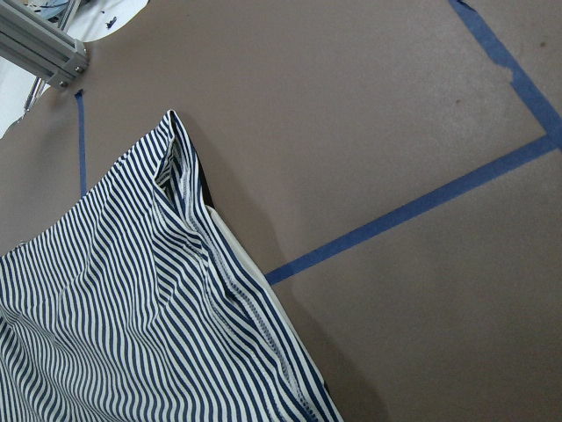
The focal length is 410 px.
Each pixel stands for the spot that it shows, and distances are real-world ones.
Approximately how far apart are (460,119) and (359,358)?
0.522 feet

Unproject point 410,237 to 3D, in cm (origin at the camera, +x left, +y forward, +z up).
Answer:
(-7.8, 24.7, -1.7)

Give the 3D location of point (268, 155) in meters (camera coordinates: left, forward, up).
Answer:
(0.011, 0.327, 0.044)

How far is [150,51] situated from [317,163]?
286mm

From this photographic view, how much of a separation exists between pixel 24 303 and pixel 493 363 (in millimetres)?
453

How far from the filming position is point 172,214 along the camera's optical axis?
1.110 ft

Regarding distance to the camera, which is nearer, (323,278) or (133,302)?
(323,278)

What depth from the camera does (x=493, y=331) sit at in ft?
0.69

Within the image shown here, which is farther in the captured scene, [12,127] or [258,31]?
[12,127]

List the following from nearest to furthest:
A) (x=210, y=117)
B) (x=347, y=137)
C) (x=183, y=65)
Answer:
1. (x=347, y=137)
2. (x=210, y=117)
3. (x=183, y=65)

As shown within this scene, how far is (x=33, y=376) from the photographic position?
40.0cm

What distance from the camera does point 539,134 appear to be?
226mm

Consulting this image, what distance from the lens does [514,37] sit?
0.25 m

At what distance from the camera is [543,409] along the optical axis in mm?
189

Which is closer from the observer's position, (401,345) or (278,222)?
(401,345)

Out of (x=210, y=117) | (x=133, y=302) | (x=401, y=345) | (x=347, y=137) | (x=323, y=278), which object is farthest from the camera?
(x=210, y=117)

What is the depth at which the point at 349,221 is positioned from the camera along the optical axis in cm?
27.2

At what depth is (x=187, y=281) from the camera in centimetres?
32.1

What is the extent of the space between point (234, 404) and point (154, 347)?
9.0 centimetres

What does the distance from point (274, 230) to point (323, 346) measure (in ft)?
0.30

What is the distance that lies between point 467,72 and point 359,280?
0.491 ft

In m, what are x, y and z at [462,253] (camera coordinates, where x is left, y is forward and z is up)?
(-0.101, 0.229, -0.025)

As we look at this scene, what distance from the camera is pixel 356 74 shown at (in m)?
0.31
